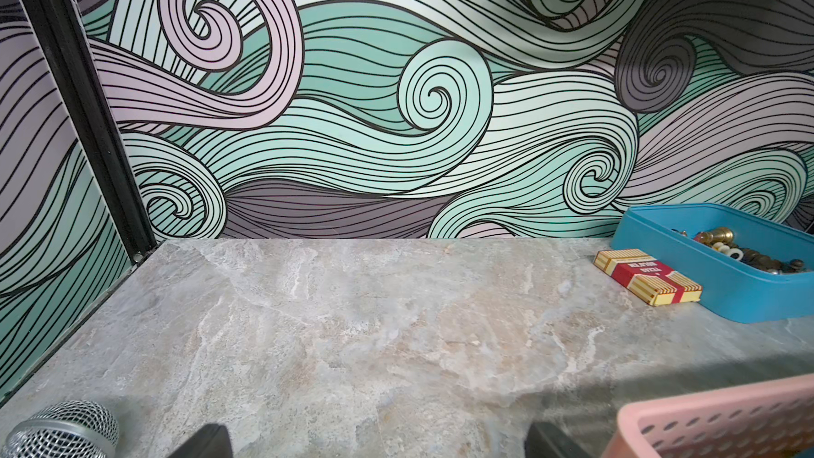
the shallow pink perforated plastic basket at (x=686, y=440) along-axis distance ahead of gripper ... 53mm
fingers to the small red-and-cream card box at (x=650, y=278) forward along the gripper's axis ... 272mm
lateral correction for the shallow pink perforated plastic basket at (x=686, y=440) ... right
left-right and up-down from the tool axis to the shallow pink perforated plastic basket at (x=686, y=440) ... right by 179mm, down by 78mm
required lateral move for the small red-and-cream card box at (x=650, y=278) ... right
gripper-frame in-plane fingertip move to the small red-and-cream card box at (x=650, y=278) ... right by 340mm, down by 101mm
